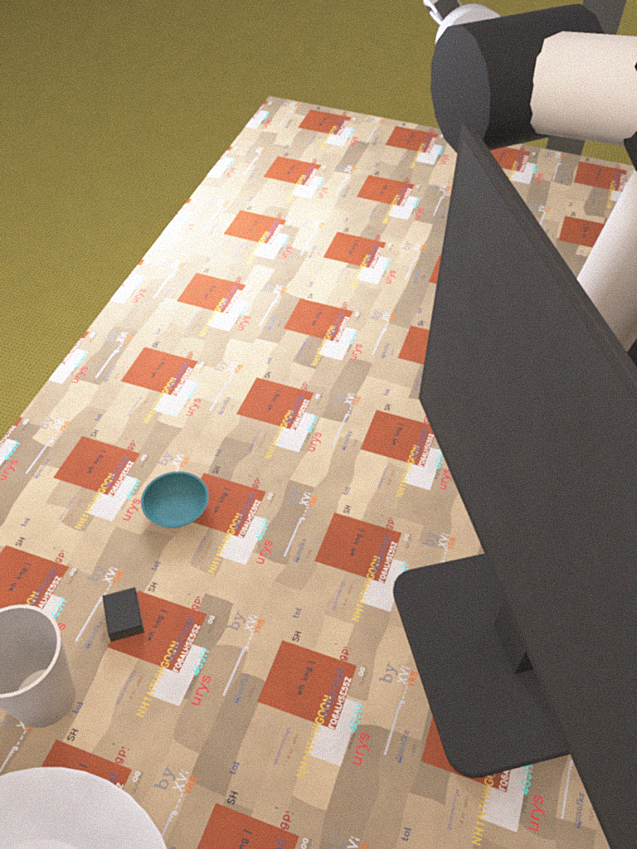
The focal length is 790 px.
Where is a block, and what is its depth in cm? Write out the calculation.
Pixel: (123, 614)
Opposite edges: (118, 591), (127, 637)
Size in the image = √((127 − 118)² + (637 − 591)²) = 47 px
Physical size ≈ 4.9 cm
Depth = focal length × physical size ÷ size in the image = 790 × 4.9 ÷ 47 = 82.4 cm
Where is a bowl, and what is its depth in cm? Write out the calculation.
Pixel: (174, 499)
Opposite edges: (141, 499), (207, 499)
Size in the image = 207 − 141 = 66 px
Physical size ≈ 7.6 cm
Depth = focal length × physical size ÷ size in the image = 790 × 7.6 ÷ 66 = 91.0 cm
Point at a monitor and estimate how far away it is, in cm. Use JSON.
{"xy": [531, 506], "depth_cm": 64.8}
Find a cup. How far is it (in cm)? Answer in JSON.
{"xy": [28, 662], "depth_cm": 78.0}
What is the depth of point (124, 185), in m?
2.54
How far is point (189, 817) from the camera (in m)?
0.71
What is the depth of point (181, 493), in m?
0.93
